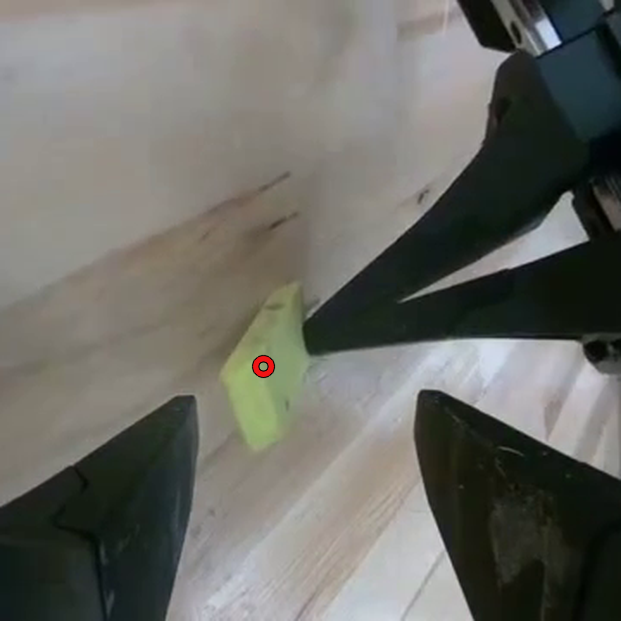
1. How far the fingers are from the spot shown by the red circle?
2.2 cm in a straight line.
